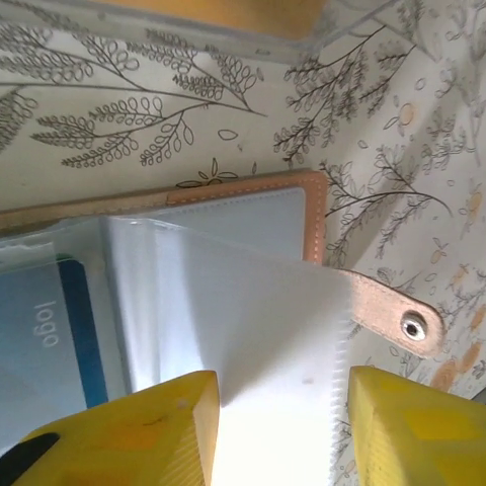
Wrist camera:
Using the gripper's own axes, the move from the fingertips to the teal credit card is 5.8 cm left, 1.1 cm up and 0.1 cm back.
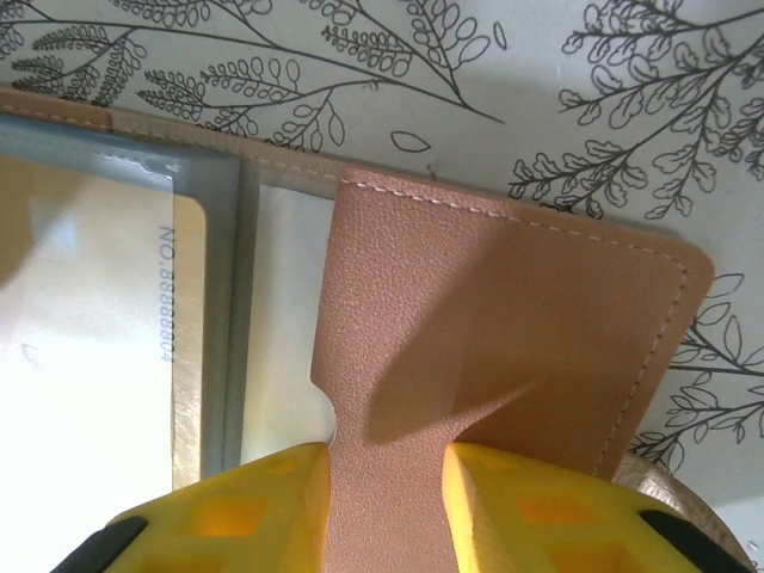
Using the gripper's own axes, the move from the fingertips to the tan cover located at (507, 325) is 1.9 cm right, 3.3 cm up and 0.2 cm back.
